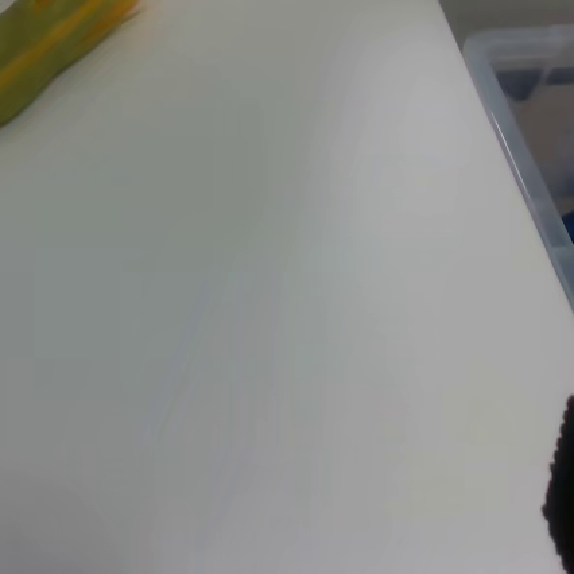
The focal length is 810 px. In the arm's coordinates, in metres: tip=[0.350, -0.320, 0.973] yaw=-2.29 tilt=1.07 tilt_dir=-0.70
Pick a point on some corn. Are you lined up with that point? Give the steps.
Corn: pixel (33, 38)
Where the gripper would land if lowered vertically: below the image
Error right in the image ≈ -0.114 m
Error up in the image ≈ 0.360 m
Image right, in the arm's axes = (cos(yaw), sin(yaw)) = (cos(-2.29), sin(-2.29)) = (-0.659, -0.752)
Image up, in the arm's axes = (-sin(yaw), cos(yaw)) = (0.752, -0.659)
Move = error right × image right + error up × image up = -0.114 × (-0.659, -0.752) + 0.360 × (0.752, -0.659) = (0.346, -0.152) m
Target = tip + move = (0.350, -0.320) + (0.346, -0.152) = (0.696, -0.472) m
Length of the move = √(0.346² + (-0.152)²) = 0.378 m
Lined up (within 0.02 m)? 0.378 ≥ 0.02, so no
